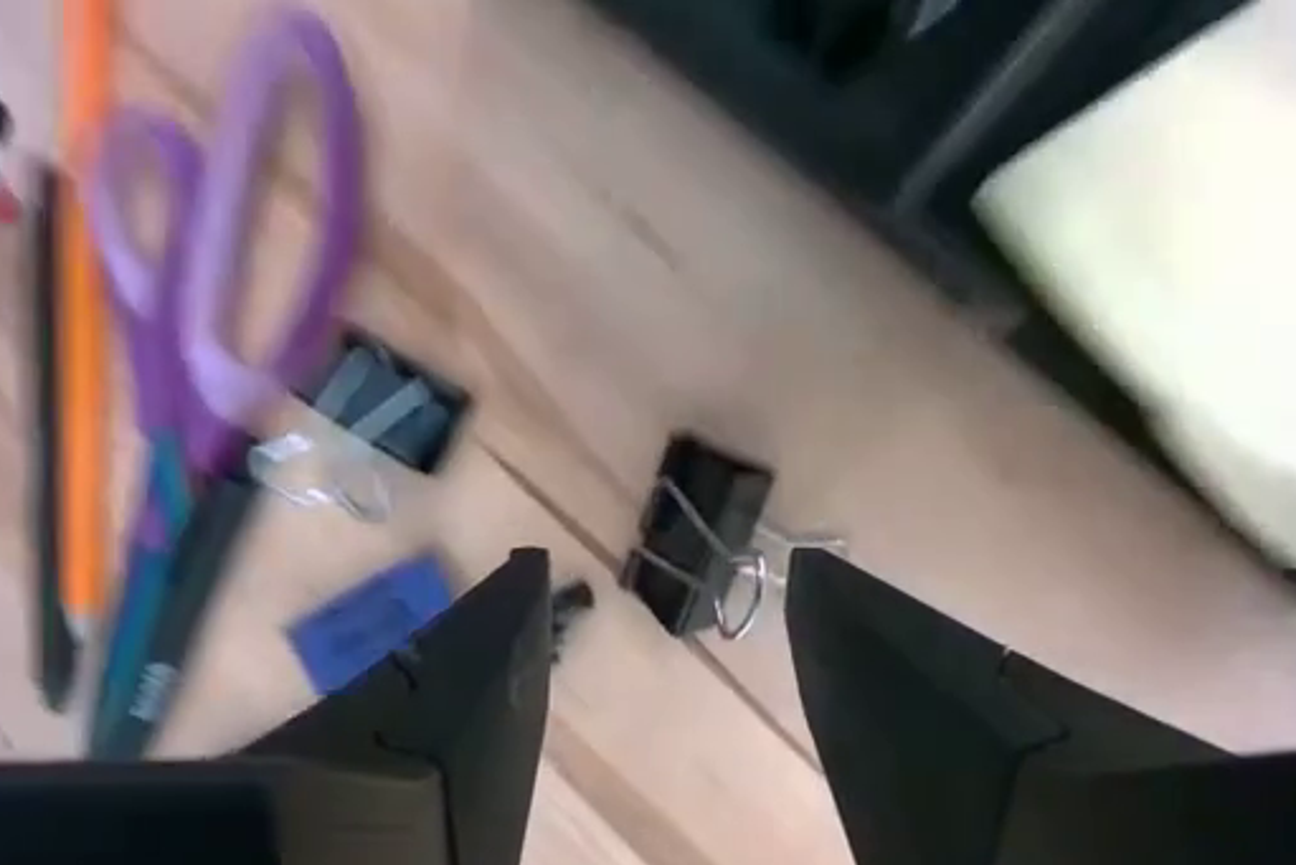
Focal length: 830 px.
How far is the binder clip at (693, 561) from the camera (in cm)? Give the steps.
Real size ≈ 3.5 cm
Edge pixels: (649, 609), (772, 478)
Apparent size = sqrt((772 - 649)^2 + (609 - 478)^2) = 180 px
Distance from the camera = focal length * real size / apparent size = 830 * 3.5 / 180 = 16.1 cm
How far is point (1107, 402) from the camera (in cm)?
13.5
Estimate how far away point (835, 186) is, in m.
0.137
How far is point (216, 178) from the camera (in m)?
0.181
